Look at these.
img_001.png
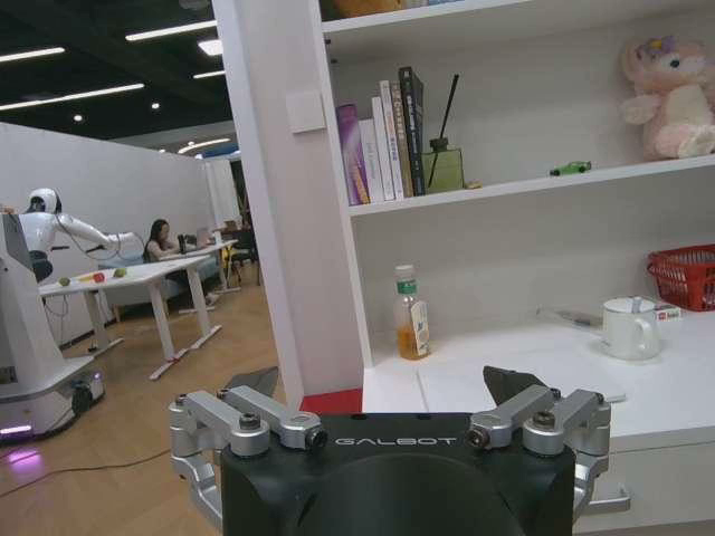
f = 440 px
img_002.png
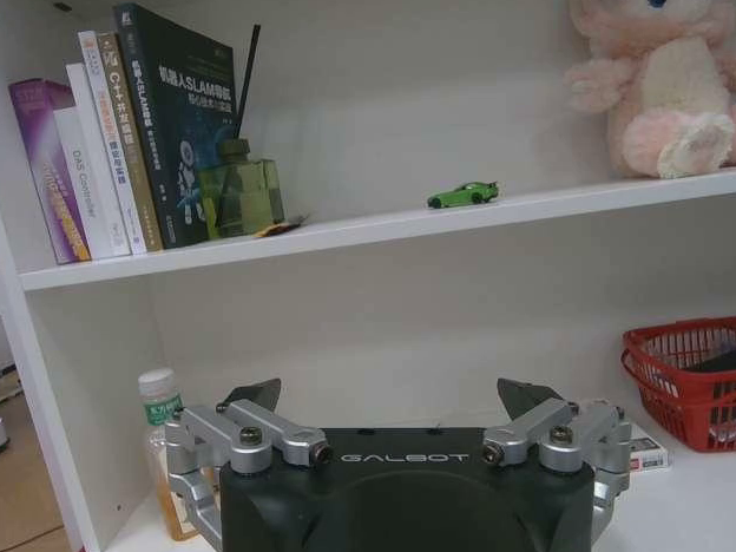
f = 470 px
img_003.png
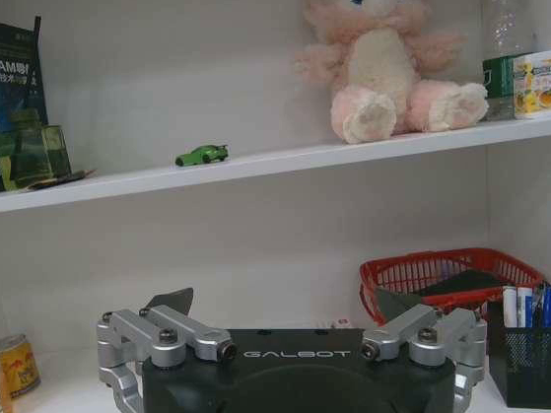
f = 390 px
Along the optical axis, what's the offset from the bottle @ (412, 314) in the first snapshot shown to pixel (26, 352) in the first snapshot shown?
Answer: 1.52m
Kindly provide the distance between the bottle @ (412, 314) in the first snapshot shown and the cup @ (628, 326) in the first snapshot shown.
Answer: 0.40m
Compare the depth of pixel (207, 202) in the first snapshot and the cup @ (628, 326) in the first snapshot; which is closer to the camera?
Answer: the cup @ (628, 326) in the first snapshot
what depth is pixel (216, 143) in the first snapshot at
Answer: 5.71m
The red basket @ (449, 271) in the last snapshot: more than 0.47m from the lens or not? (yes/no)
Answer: yes
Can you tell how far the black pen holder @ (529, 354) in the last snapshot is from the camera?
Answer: 0.47m
